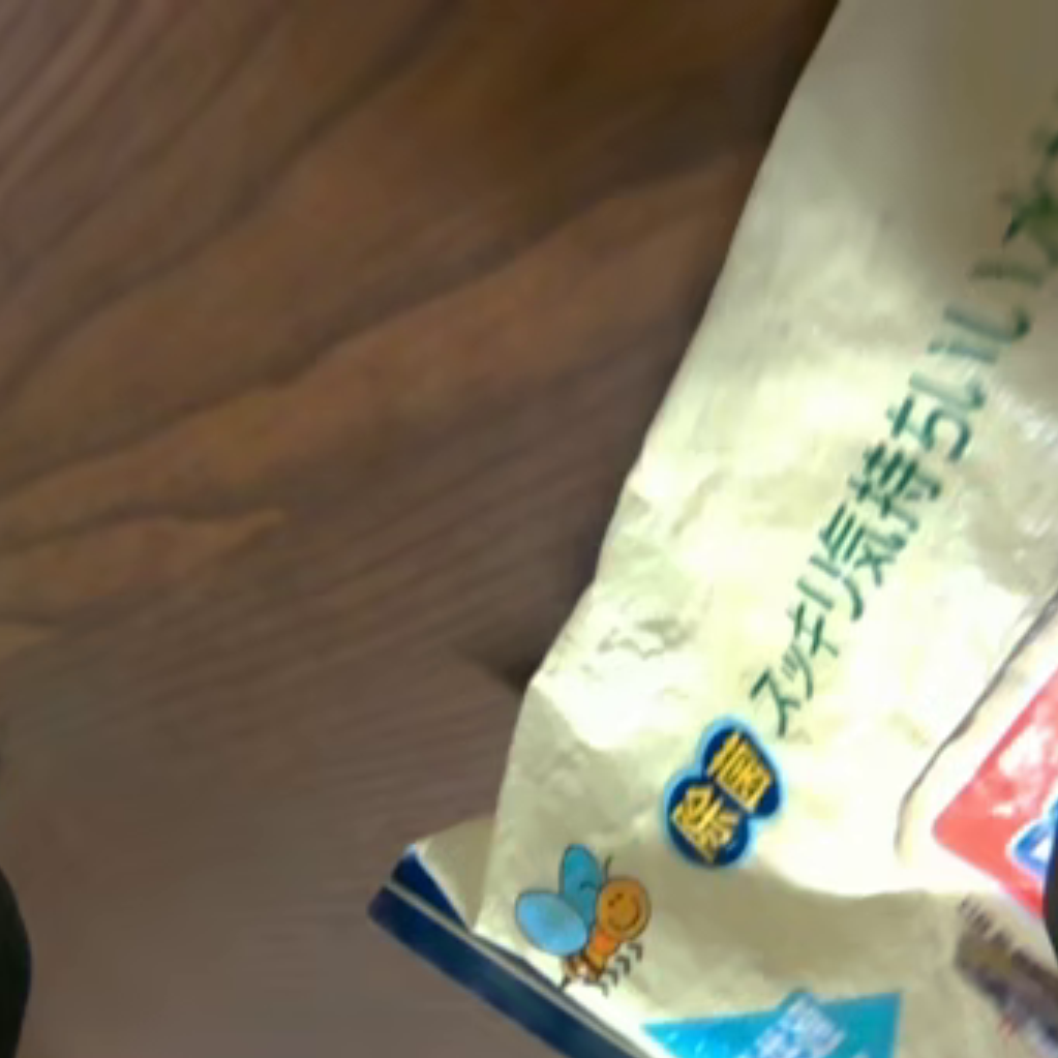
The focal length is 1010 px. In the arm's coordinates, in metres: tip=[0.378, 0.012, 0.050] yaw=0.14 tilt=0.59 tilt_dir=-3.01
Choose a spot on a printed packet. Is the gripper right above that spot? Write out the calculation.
Printed packet: at (1056, 429)
Where the gripper would land: (664, 748)
Offset right in the image ≈ 0.033 m
Offset up in the image ≈ 0.046 m
Image right, in the arm's axes = (cos(yaw), sin(yaw)) = (cos(0.14), sin(0.14)) = (0.990, 0.140)
Image up, in the arm's axes = (-sin(yaw), cos(yaw)) = (-0.140, 0.990)
Move = offset right × image right + offset up × image up = 0.033 × (0.990, 0.140) + 0.046 × (-0.140, 0.990) = (0.026, 0.050) m
Goal = tip + move = (0.378, 0.012) + (0.026, 0.050) = (0.404, 0.062) m
Length of the move = √(0.026² + 0.050²) = 0.056 m
Lined up (within 0.02 m)? 0.056 ≥ 0.02, so no
